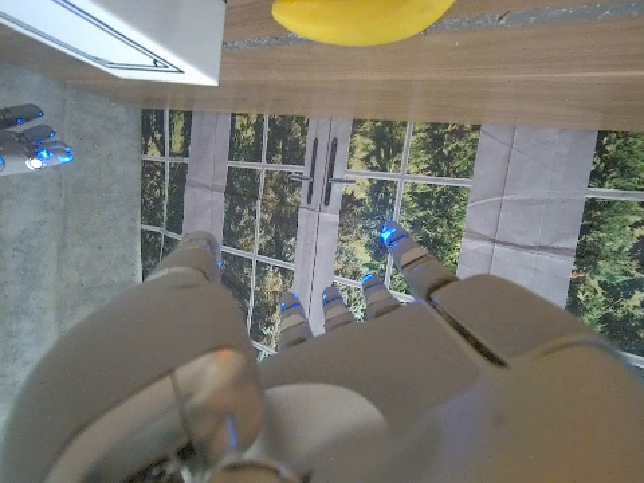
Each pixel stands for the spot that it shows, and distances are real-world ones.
The Euclidean distance from the point at x=28, y=344 to the point at x=529, y=177 measures 118.4 cm.
The point at x=393, y=154 and the point at x=376, y=116 are 7.0 cm apart.
In the real scene, the point at x=321, y=234 and the point at x=79, y=97 are separated by 72.6 cm, point to point.
The point at x=529, y=177 is at a depth of 44.4 cm.
Measured from the camera, the point at x=28, y=344 is 80.7 cm away.
